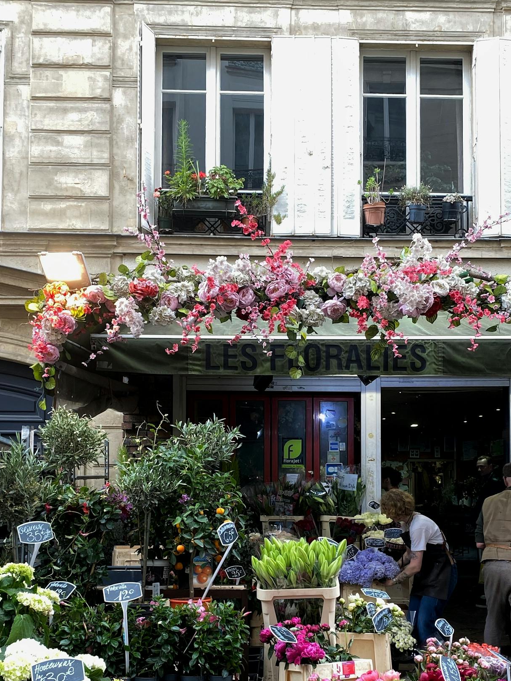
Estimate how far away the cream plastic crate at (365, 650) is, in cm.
524.2
